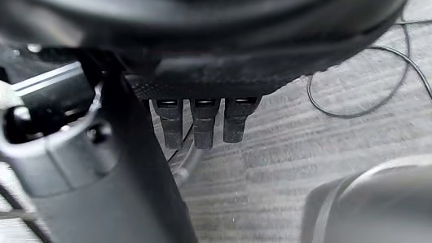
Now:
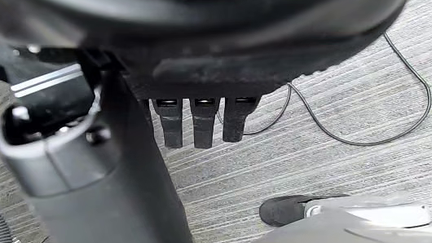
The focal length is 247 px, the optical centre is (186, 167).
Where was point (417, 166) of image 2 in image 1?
out of view
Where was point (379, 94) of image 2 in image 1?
out of view
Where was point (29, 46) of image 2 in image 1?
on the gripper
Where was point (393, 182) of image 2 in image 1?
out of view
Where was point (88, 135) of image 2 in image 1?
on the gripper
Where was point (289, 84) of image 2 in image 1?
[407, 61]
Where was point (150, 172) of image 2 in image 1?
on the gripper
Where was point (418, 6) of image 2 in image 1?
out of view
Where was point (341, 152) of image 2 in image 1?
out of view
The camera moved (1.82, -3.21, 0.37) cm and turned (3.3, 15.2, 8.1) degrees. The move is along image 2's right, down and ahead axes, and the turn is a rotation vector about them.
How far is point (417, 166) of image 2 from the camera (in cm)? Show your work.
Same point in image 1: out of view, so can't triangulate
Depth: about 47.8 cm
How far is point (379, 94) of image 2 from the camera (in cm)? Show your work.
Same point in image 1: out of view, so can't triangulate
Depth: about 51.2 cm
